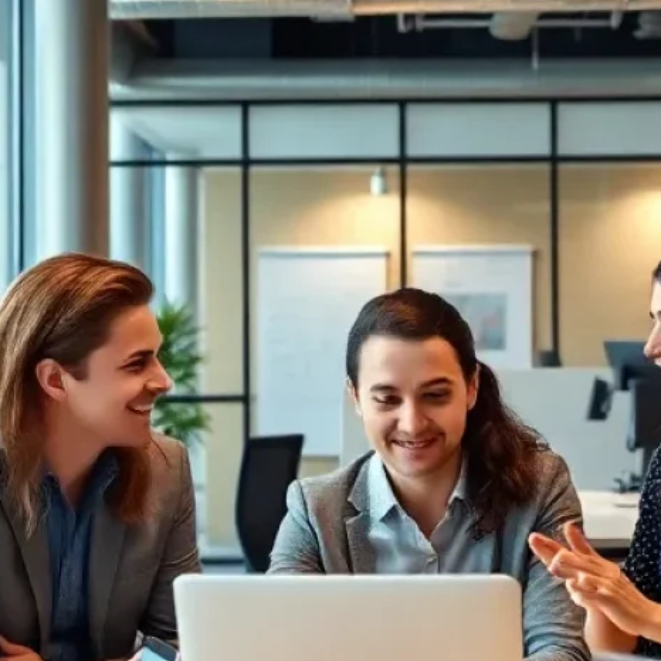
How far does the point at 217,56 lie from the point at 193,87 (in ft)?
2.46

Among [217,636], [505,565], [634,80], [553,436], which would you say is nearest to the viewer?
[217,636]

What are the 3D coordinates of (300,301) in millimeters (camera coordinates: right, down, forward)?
(-214, -205, 13999)

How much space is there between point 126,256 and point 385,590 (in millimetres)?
11786

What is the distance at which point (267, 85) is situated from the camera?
523 inches

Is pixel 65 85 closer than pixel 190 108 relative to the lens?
Yes

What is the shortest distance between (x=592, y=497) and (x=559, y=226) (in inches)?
259

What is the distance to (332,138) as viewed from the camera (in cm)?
1400

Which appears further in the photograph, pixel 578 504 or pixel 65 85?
pixel 65 85

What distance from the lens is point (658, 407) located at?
25.7 feet

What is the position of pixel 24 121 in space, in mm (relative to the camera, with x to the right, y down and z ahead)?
(-1673, -1146, 10936)

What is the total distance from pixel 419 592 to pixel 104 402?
3.32 ft

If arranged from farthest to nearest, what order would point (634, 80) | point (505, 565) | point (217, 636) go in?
point (634, 80) > point (505, 565) > point (217, 636)

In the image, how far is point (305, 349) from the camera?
14.0 meters

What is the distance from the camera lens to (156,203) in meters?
14.1

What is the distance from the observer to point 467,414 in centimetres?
326

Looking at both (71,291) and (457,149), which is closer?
(71,291)

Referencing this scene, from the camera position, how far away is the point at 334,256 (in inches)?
550

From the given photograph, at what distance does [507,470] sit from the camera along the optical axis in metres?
3.21

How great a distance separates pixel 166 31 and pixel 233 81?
4.08ft

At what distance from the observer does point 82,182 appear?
30.8 feet

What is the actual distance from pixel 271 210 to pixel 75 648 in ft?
35.9

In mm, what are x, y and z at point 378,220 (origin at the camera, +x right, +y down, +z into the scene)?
(337, -777, 14029)
